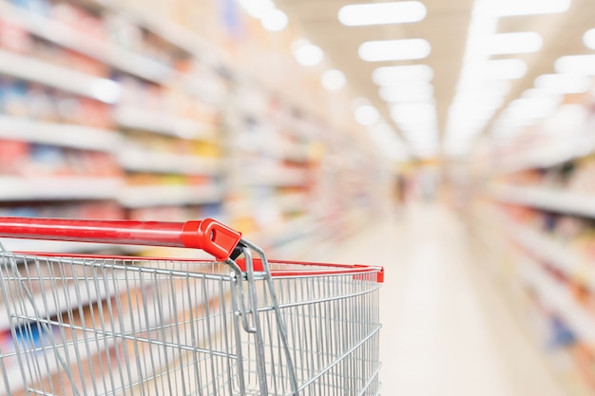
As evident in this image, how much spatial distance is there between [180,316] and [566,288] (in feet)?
8.78

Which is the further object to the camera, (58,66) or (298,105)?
(298,105)

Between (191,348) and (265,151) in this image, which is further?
(265,151)

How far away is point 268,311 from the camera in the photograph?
87 centimetres

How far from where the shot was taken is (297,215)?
23.0ft

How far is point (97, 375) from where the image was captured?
8.89 feet

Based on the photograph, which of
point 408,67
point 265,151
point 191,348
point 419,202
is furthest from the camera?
point 419,202

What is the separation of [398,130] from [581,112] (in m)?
15.5

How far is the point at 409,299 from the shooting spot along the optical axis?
4.54 m

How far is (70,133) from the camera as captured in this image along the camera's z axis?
250 cm

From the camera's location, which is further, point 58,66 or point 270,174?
point 270,174

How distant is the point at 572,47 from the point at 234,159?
4971mm

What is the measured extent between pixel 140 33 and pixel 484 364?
3.04 meters

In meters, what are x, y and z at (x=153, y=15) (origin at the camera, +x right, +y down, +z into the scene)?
(-0.94, -1.19, 3.29)

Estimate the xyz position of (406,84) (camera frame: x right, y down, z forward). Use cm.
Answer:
(211, -221, 981)

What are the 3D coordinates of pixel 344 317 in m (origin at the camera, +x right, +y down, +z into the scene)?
(0.10, 0.25, 1.06)

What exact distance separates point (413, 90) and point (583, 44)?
4436 mm

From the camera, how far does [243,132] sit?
489cm

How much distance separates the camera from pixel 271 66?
5.88 meters

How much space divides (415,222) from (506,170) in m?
10.1

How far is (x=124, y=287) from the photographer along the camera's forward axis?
2928 mm

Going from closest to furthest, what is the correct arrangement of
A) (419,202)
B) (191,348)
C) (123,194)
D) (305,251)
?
(191,348)
(123,194)
(305,251)
(419,202)

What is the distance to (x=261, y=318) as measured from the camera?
3.40 ft
